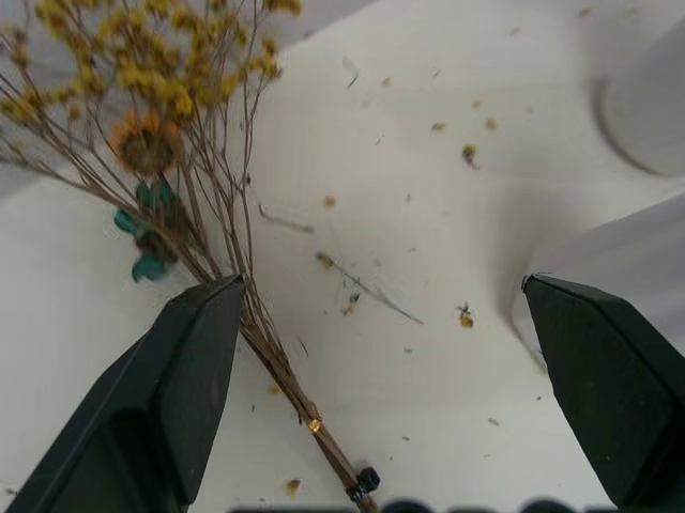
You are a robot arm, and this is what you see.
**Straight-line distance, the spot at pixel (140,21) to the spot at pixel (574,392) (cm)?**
about 24.4 centimeters

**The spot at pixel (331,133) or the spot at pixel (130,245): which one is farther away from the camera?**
the spot at pixel (331,133)

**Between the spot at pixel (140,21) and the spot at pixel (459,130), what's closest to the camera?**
the spot at pixel (140,21)

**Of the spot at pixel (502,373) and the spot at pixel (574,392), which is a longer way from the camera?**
the spot at pixel (502,373)

